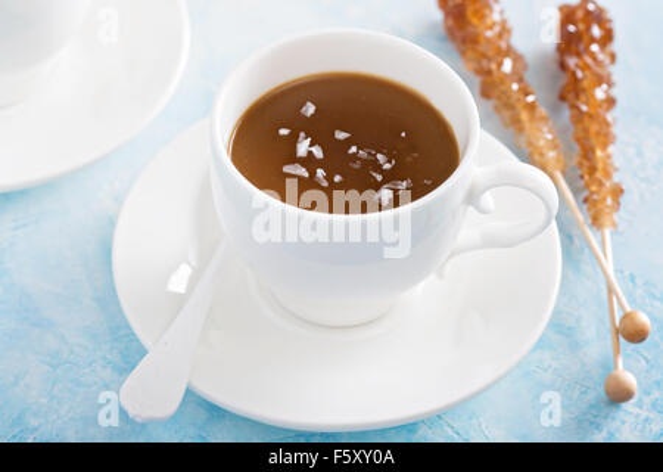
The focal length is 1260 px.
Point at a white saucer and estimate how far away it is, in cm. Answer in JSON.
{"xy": [330, 360], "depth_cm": 39.2}
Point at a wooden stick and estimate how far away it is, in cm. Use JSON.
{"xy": [590, 239], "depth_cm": 43.5}
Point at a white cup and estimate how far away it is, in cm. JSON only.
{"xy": [423, 219], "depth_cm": 35.9}
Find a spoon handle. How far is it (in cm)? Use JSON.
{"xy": [171, 354], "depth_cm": 37.9}
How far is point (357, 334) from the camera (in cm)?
40.0
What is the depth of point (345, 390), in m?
0.383
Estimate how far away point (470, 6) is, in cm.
49.4
